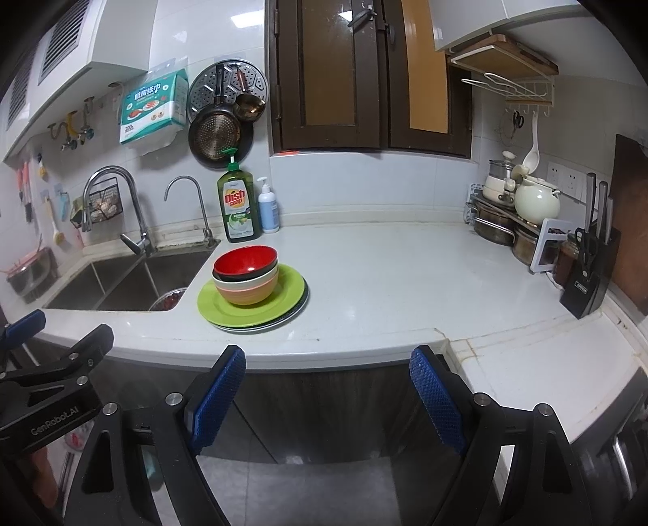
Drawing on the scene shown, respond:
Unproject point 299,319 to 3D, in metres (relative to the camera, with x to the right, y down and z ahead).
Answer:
(-0.048, 0.070, 0.430)

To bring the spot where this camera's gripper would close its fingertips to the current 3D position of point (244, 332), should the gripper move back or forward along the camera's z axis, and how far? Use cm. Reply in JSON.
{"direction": "forward", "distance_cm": 27.3}

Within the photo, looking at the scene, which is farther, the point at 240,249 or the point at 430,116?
the point at 430,116

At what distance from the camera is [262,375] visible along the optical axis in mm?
409

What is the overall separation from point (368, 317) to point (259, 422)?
39.1cm

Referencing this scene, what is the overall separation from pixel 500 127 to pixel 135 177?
4.491ft

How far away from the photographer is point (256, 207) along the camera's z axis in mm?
716

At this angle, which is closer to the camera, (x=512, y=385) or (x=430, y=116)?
(x=512, y=385)

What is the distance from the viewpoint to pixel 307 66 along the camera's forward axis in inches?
23.71

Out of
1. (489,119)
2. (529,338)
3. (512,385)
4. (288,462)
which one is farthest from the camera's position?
(288,462)

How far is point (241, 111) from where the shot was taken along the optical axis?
1.871 ft

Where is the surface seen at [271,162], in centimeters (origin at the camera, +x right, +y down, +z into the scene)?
(-17.8, -37.1, 72.4)

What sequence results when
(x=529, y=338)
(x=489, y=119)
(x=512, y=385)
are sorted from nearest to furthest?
(x=512, y=385) < (x=529, y=338) < (x=489, y=119)

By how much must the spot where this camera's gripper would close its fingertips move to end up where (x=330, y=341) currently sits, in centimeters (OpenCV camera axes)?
(0.3, 6.1, 25.5)

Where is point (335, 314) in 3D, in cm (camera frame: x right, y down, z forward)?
(1.4, 6.2, 43.8)

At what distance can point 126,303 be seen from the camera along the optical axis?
0.62 m

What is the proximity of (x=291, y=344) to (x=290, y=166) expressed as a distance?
0.58 metres

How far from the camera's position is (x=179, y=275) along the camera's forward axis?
77.8 cm

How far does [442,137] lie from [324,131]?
43.9cm

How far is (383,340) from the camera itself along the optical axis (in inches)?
14.97

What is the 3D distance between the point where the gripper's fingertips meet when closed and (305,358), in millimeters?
257

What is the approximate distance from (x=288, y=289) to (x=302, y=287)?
1.08 inches

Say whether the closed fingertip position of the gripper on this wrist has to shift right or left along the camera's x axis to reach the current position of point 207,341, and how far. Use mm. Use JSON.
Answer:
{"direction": "left", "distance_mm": 205}

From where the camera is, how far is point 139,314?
0.44 meters

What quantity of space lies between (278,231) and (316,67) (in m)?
0.59

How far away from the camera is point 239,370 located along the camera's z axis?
100 millimetres

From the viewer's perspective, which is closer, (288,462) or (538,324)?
(538,324)
